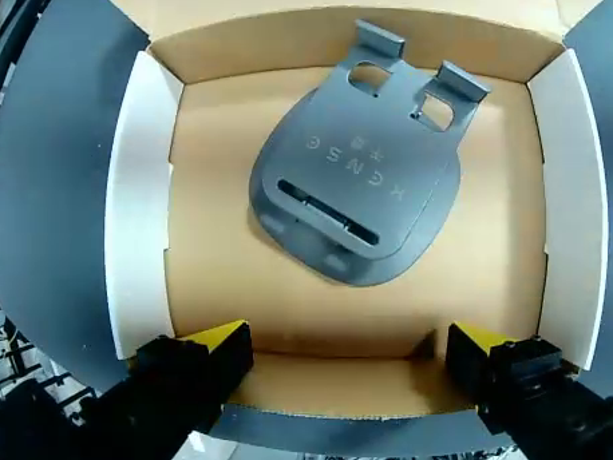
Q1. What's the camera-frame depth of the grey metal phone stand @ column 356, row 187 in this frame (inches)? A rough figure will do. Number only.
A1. 4

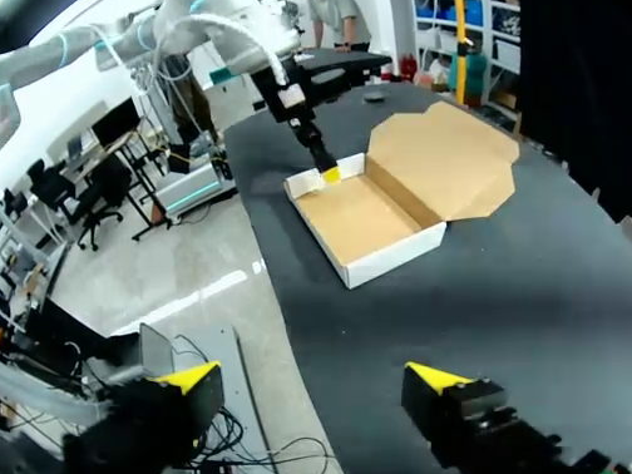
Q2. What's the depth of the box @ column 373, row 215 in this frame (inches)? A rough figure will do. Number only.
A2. 15

